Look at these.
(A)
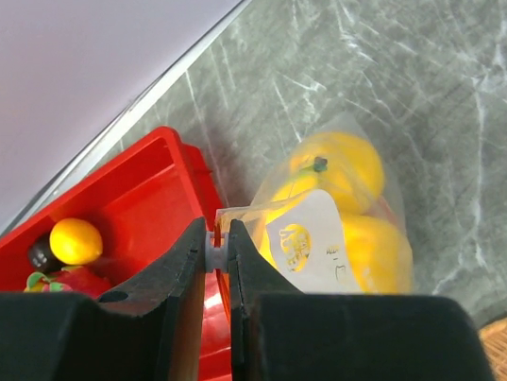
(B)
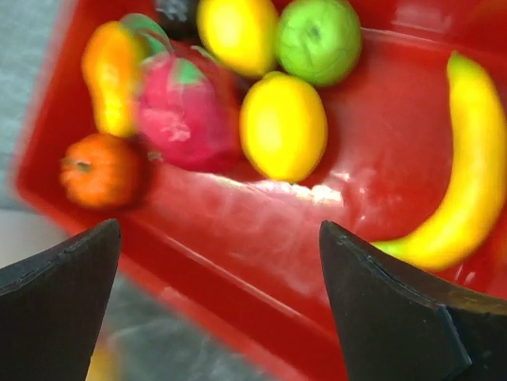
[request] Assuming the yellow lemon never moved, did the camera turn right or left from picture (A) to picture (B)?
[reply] left
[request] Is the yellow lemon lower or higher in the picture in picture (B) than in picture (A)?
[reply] higher
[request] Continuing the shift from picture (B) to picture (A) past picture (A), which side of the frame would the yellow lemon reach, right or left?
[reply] left
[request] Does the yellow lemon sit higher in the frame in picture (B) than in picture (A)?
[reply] yes
